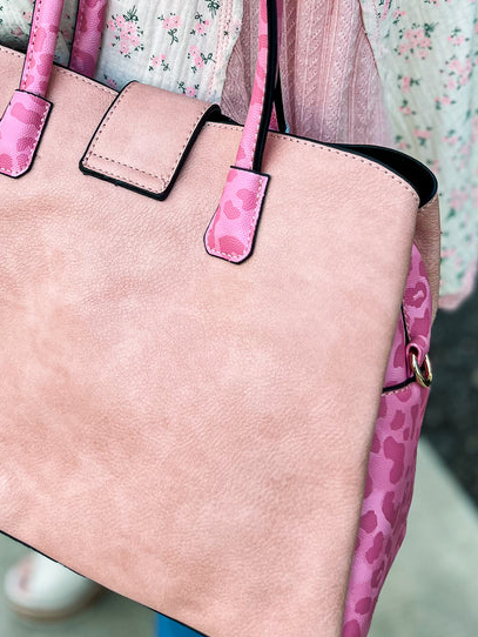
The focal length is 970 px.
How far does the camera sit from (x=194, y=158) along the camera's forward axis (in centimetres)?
90

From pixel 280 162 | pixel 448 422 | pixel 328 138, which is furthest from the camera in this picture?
pixel 448 422

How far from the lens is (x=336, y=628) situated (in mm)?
941

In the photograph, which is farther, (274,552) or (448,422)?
(448,422)

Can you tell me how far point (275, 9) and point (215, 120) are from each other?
5.3 inches

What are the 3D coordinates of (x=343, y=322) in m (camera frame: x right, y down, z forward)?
(0.09, 0.00, 0.87)

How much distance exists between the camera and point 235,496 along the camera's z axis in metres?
0.93

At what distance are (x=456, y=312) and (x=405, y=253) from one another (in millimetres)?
2103

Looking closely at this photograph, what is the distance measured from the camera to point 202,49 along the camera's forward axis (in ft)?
3.29

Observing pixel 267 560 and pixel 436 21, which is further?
pixel 436 21

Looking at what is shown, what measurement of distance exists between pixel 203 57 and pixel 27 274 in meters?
0.30

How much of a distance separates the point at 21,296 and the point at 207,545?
0.30 m

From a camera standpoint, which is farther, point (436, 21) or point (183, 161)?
point (436, 21)

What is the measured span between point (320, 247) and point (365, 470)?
20cm

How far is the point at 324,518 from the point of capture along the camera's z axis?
0.92 meters

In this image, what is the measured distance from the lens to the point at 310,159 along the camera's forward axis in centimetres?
87

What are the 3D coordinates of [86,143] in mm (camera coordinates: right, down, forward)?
(-148, -169, 925)

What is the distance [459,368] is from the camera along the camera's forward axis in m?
2.73

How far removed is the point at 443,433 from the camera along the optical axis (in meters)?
2.56

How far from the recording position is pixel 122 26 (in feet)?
3.29

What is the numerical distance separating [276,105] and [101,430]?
1.21ft

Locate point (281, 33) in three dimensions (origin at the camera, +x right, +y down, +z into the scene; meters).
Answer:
(0.05, -0.30, 1.02)

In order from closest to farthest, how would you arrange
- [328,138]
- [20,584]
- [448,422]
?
1. [328,138]
2. [20,584]
3. [448,422]
